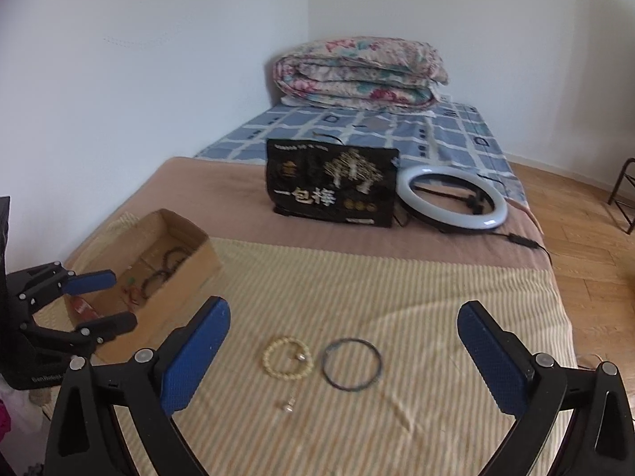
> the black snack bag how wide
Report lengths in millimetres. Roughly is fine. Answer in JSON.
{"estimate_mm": 142}
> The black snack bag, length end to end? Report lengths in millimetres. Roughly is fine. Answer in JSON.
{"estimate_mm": 234}
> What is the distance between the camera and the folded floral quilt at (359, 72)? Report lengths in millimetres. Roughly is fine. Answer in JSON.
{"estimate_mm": 1038}
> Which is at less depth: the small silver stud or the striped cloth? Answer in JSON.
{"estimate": "small silver stud"}
